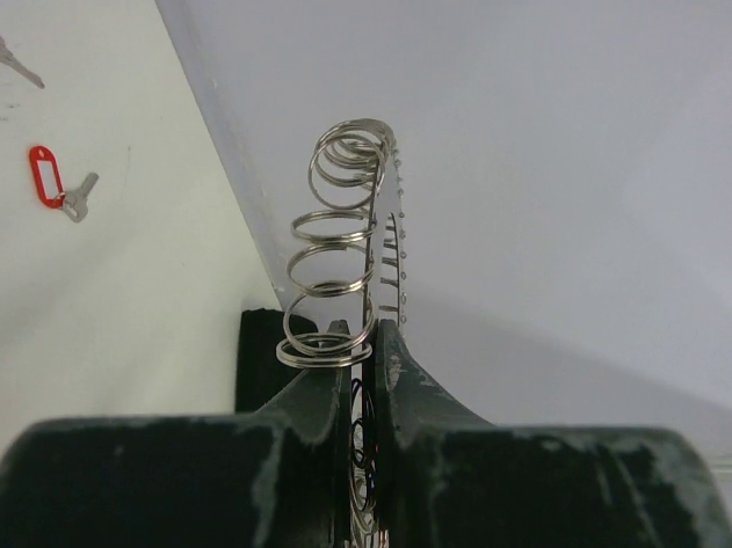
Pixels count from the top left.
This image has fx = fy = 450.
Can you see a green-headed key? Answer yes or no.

No

Straight-line distance, pixel (258, 229) to the red key near (48, 177)? Measure in centimeters. Round it. Use a full sentence.

Going straight from pixel (258, 229) to the red key near (48, 177) covers 32 centimetres.

I need to know: is pixel (507, 408) nearer the camera than pixel (53, 231) is? Answer yes or no.

No

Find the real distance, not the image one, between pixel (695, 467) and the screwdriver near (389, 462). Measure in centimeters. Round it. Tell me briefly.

No screwdriver in view, so I can't say.

